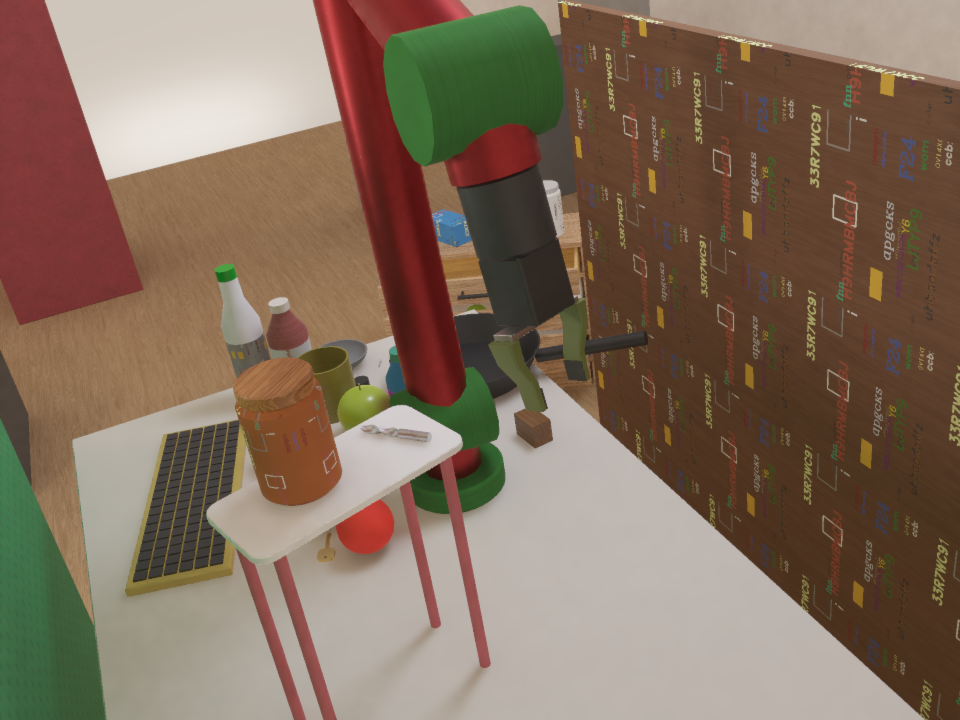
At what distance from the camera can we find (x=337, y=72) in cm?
107.2

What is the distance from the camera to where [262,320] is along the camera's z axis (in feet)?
11.713

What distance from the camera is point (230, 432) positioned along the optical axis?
1490mm

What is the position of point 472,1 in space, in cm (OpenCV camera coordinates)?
(-4.2, -199.8, 551.9)

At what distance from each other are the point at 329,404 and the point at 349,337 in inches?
74.17

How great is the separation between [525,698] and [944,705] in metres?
0.613

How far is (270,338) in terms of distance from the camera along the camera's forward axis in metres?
1.516

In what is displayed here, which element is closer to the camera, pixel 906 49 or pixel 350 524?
pixel 350 524

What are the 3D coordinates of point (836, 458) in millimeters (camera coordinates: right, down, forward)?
(469, 130, 1303)

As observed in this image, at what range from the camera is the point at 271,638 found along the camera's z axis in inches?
37.25

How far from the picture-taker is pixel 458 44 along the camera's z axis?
0.732 metres

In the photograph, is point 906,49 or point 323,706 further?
point 906,49

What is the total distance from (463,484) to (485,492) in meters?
0.030

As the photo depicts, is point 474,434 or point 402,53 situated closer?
point 402,53

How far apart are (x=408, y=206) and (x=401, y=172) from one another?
39 millimetres

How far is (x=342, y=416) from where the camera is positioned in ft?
4.666

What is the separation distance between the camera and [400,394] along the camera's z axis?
1238mm
